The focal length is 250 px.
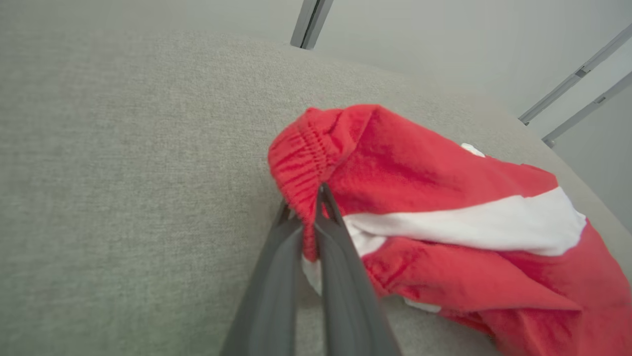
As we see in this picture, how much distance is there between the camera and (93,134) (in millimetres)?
124

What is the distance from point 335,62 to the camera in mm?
300

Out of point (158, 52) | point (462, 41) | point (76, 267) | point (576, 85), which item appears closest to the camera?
point (76, 267)

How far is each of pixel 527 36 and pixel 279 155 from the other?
3.363 feet

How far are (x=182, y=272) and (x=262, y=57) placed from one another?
0.678 ft

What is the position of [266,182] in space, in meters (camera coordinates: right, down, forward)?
(-0.029, 0.002, 0.147)

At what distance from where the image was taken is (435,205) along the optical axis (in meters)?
0.106

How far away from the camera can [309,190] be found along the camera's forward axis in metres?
0.090

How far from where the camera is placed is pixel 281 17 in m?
0.521

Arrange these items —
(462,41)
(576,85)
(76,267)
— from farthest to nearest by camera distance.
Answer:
(576,85)
(462,41)
(76,267)

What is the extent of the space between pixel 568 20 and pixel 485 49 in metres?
0.284

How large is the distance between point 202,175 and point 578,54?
1.333 meters

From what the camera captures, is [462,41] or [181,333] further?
[462,41]

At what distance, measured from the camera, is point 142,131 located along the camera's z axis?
13.6 centimetres

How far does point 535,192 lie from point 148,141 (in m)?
0.223

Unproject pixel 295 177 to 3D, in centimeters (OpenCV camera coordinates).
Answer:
(-0.7, 0.0, 9.0)

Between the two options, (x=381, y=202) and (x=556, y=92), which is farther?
(x=556, y=92)

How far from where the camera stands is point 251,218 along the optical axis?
0.130 metres

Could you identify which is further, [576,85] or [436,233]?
[576,85]

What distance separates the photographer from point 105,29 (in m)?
0.181

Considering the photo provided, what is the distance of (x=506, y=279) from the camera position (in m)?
0.103

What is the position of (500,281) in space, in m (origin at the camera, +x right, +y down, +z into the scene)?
(0.077, 0.044, 0.102)

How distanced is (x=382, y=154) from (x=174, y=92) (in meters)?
0.146
